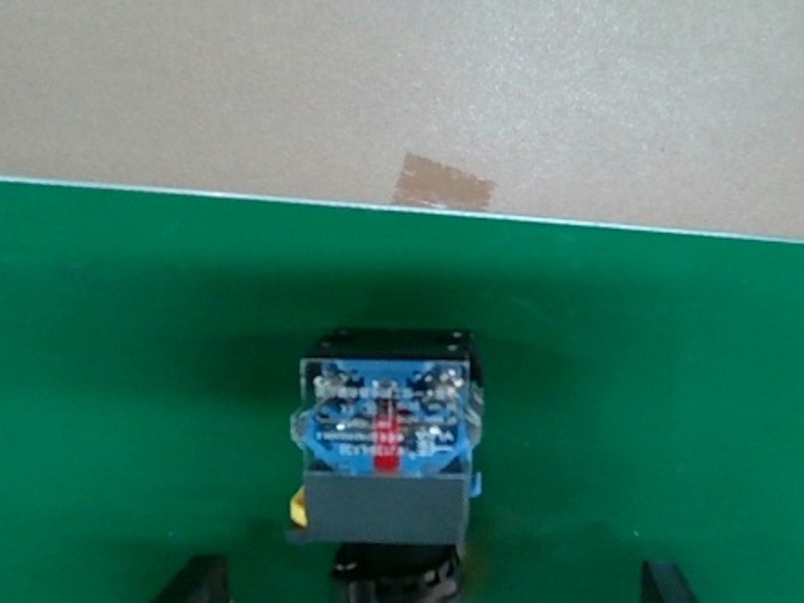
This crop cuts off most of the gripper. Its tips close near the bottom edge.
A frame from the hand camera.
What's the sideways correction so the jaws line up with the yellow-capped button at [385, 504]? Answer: 0.9 cm left
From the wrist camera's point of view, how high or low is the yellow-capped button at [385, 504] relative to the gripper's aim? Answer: 2.9 cm up
